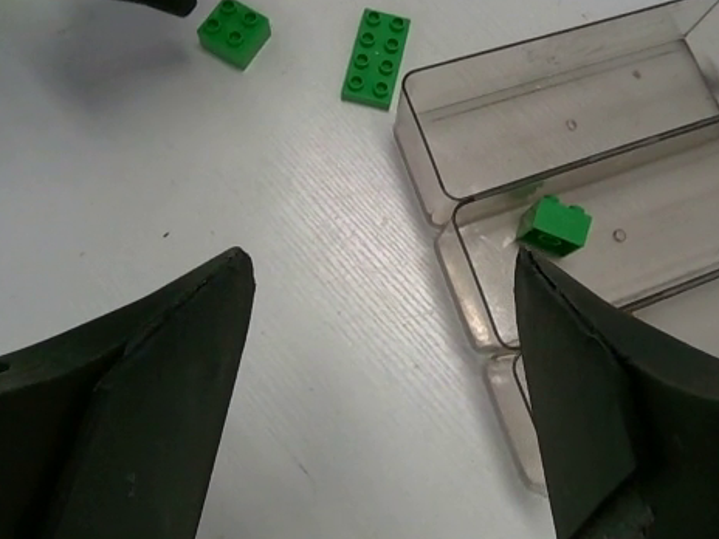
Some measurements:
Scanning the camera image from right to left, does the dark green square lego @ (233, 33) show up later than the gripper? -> Yes
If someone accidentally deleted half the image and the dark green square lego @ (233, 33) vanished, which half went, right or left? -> Left
